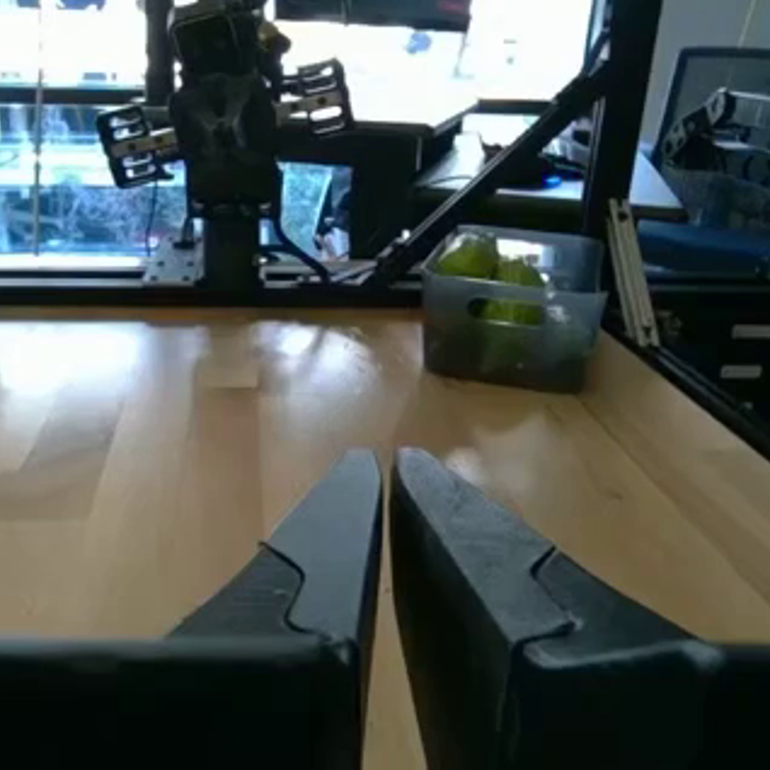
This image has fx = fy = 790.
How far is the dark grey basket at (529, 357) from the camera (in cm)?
58.0
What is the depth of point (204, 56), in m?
0.566
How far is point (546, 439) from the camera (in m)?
0.535
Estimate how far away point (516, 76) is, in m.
3.554
